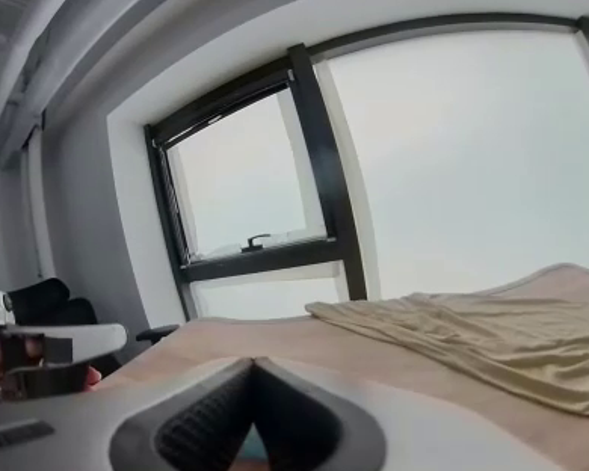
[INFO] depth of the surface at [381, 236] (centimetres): 101
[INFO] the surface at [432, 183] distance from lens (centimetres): 93
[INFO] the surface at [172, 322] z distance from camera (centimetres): 105
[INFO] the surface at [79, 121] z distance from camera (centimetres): 92
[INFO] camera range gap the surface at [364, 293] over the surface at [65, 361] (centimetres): 83
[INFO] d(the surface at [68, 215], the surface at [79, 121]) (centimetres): 60
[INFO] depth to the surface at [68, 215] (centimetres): 101
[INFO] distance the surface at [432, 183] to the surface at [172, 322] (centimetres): 142
